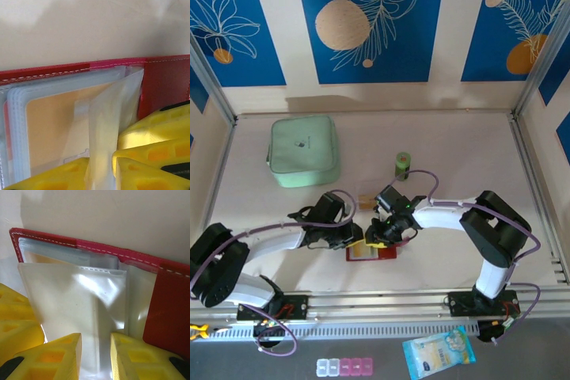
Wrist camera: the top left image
[request] Sighting down the gripper, is the orange card @ <50, 123> within 10 mm of that line?
[reply] No
[request] What is the depth value of the orange card @ <50, 123>? No need to be exact.
[reply] 88 mm
